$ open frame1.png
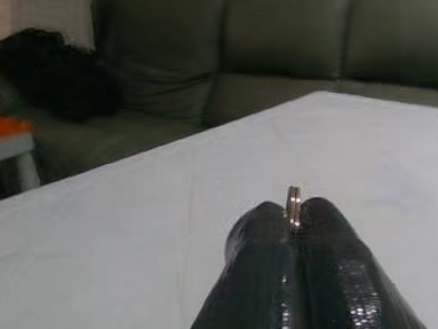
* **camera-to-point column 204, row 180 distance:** 44.4 cm
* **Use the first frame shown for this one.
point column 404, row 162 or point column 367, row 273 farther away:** point column 404, row 162
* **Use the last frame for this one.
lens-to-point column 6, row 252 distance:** 32.5 cm
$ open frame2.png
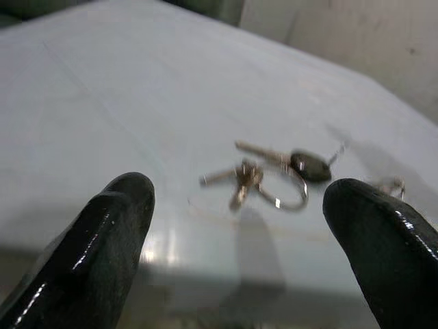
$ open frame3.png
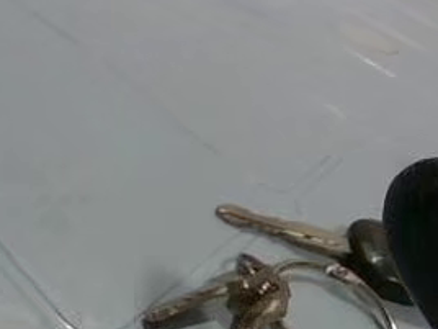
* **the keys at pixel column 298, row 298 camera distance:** 20.2 cm
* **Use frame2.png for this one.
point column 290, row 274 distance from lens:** 13.8 cm
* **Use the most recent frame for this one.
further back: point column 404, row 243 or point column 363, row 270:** point column 363, row 270
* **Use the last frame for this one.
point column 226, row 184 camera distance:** 24.3 cm
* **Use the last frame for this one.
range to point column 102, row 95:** 26.8 cm
